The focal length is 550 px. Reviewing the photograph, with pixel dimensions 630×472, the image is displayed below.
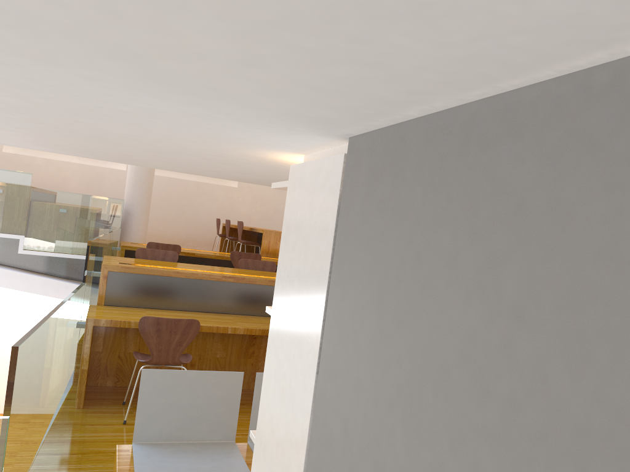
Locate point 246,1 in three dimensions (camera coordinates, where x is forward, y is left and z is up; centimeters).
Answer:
(46, 6, 20)

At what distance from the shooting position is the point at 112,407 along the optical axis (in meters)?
3.70

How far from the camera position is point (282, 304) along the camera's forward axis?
1.30 m

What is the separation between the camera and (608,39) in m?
0.44

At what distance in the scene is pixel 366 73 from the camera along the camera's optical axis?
62 centimetres

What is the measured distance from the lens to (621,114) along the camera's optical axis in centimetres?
47

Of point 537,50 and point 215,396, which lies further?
point 215,396

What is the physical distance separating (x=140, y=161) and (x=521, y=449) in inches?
75.8

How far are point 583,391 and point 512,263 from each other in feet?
0.49

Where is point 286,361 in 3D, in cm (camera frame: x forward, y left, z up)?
(123, 6, -28)

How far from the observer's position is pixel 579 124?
0.51 m

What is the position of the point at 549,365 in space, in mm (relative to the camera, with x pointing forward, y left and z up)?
(513, -221, -122)

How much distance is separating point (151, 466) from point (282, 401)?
1.26 meters

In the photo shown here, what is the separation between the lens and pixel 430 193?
0.74m

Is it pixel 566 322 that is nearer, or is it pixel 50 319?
pixel 566 322

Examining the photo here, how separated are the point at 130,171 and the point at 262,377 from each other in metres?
7.06

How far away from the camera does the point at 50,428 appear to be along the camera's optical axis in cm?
324

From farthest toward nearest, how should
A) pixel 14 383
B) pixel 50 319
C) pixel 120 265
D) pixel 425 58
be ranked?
pixel 120 265 → pixel 50 319 → pixel 14 383 → pixel 425 58

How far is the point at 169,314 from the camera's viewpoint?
4.11 m

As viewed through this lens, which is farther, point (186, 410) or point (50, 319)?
point (50, 319)

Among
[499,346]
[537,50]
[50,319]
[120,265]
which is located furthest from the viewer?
[120,265]

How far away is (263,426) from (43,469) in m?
2.00

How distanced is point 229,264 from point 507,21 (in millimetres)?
7293
